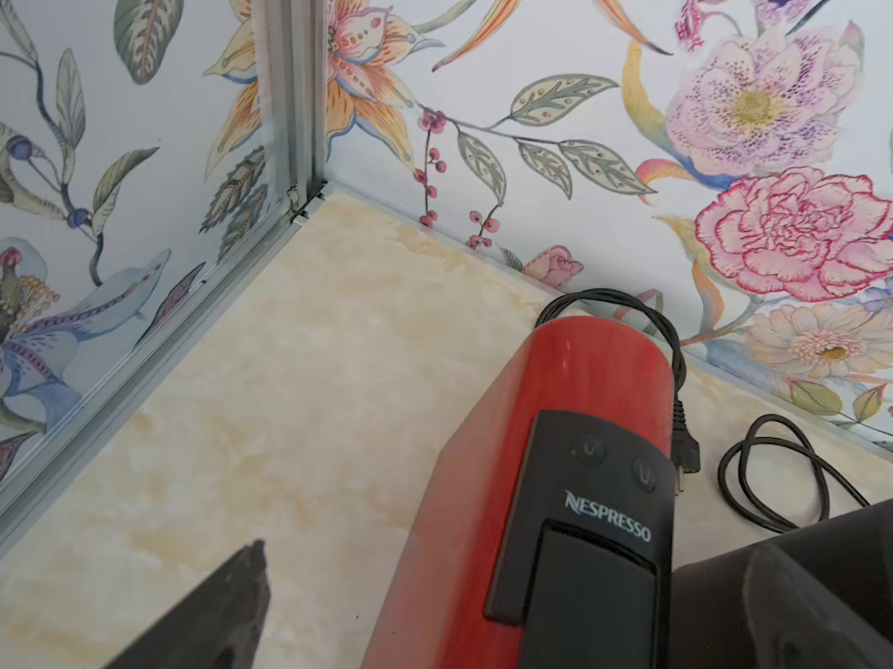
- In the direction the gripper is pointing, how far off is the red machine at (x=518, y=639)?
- Around 0.9 in.
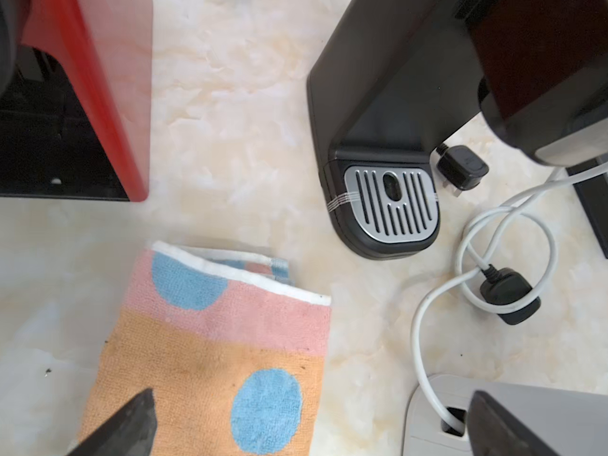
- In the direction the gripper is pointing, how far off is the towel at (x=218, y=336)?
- Around 3.0 in.
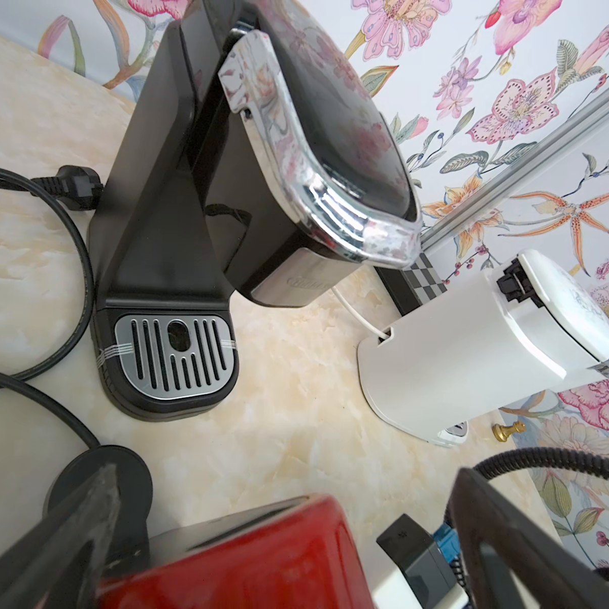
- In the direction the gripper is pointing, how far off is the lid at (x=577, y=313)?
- Around 8.1 in.
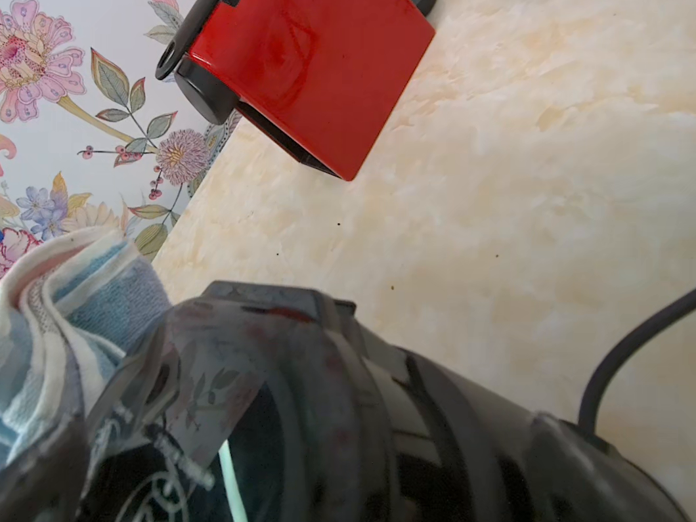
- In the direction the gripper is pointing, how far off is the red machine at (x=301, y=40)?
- Around 14.0 in.
